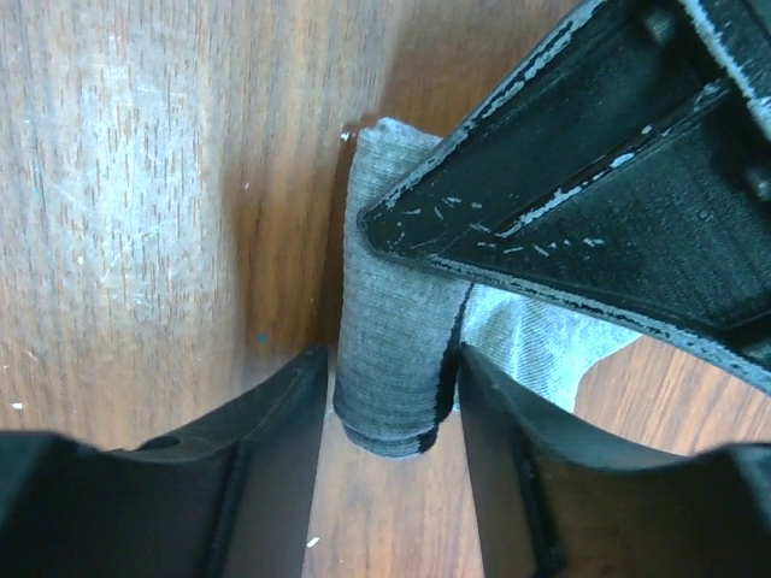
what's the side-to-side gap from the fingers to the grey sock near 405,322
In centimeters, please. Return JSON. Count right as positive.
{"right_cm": 0.4}
